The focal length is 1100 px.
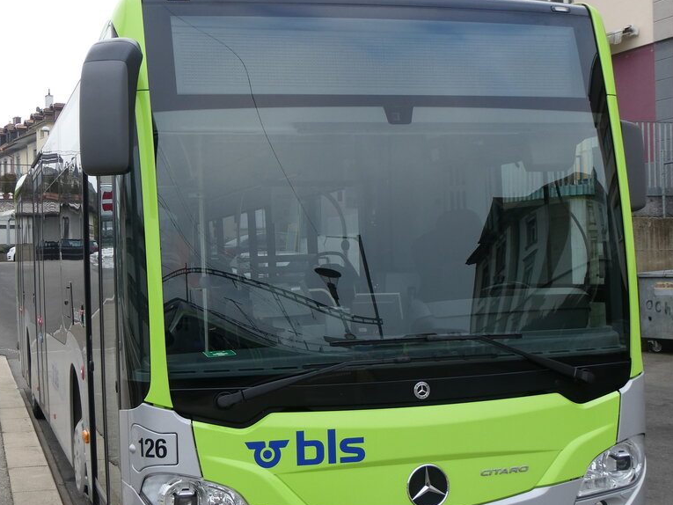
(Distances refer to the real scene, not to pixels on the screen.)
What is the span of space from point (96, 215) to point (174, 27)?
4.65 feet

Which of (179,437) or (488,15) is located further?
(488,15)

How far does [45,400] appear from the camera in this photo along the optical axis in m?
10.5

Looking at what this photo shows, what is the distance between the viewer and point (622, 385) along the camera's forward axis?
17.0 feet

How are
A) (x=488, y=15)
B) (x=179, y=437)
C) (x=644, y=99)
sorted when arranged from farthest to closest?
(x=644, y=99)
(x=488, y=15)
(x=179, y=437)

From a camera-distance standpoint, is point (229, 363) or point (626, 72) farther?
point (626, 72)

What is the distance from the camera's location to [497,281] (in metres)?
5.00

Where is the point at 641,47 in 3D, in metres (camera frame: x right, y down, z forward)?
(5.33, -3.57, 19.69)

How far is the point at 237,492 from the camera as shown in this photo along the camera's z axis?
4555 millimetres

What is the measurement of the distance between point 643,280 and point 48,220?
34.9ft

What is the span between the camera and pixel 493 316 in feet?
16.3

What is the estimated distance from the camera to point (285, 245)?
4.72 metres

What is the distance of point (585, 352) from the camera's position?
5.11 m

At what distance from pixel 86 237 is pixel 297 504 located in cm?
248

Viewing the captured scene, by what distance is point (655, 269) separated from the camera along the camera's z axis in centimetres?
1821

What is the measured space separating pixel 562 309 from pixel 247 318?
1.50 meters

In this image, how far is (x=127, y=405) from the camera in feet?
15.8

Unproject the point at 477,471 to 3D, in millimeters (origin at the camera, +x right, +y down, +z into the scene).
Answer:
(620, 964, 4846)

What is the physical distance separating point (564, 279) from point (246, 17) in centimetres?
190

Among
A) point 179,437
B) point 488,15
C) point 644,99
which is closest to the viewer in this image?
point 179,437

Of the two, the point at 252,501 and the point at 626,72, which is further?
the point at 626,72

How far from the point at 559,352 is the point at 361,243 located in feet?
3.45

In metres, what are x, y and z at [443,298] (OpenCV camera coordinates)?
(0.47, 0.21, 4.90)
